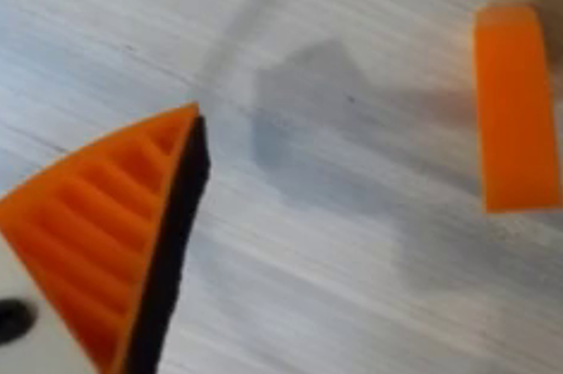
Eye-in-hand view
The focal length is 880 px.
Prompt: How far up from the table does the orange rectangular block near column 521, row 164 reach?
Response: about 9 cm

